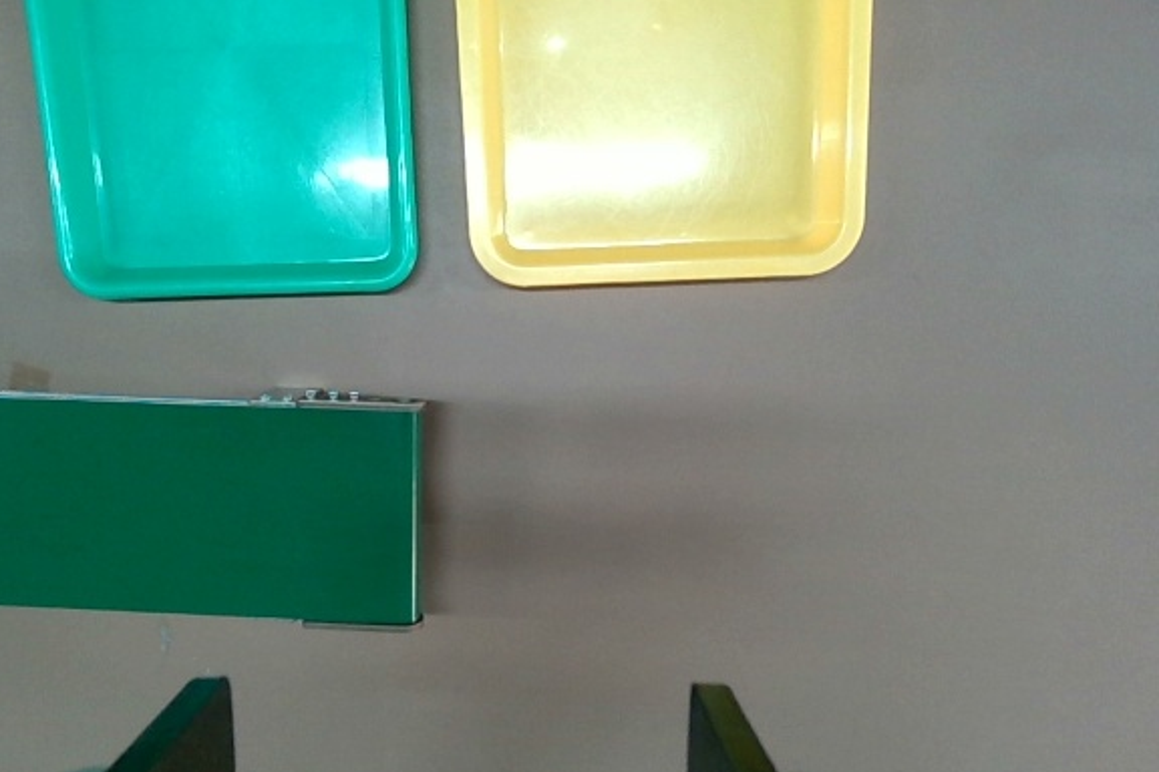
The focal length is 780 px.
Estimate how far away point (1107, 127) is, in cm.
52.5
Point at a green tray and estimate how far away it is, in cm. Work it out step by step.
Location: (222, 73)
Edges: (42, 117), (410, 106)
Size in pixels = √((410 - 42)² + (117 - 106)²) = 368 px
Actual size ≈ 25.3 cm
Depth = focal length · actual size / size in pixels = 780 · 25.3 / 368 = 53.6 cm
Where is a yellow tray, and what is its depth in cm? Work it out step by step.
Location: (665, 85)
Edges: (463, 109), (866, 109)
Size in pixels = 866 - 463 = 403 px
Actual size ≈ 26.5 cm
Depth = focal length · actual size / size in pixels = 780 · 26.5 / 403 = 51.3 cm
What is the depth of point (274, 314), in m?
0.567
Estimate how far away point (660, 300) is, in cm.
55.6
